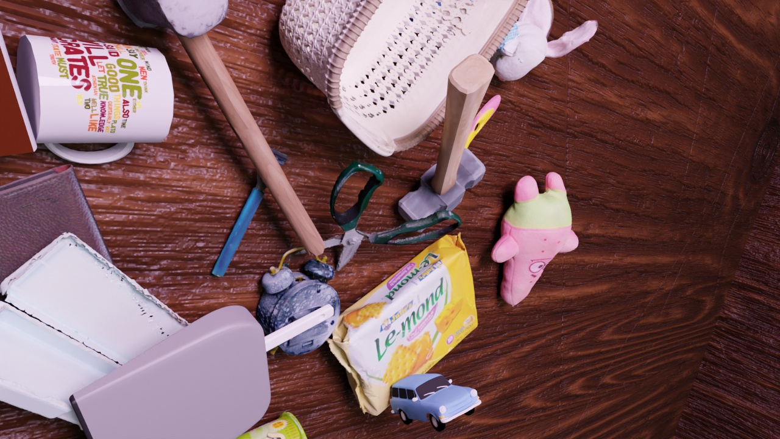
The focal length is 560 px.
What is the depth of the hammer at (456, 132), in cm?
60.1
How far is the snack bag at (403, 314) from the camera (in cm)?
77.1
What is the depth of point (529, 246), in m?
0.860
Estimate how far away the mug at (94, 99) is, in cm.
43.2
